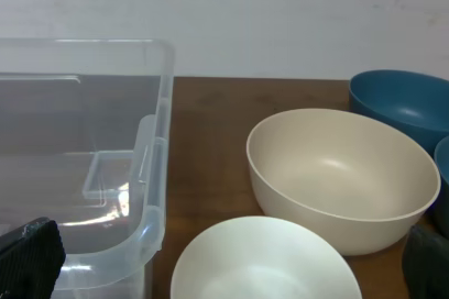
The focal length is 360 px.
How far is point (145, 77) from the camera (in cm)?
36.9
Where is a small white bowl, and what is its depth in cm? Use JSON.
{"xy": [263, 272], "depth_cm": 27.2}
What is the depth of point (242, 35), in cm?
57.9
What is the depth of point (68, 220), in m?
0.322
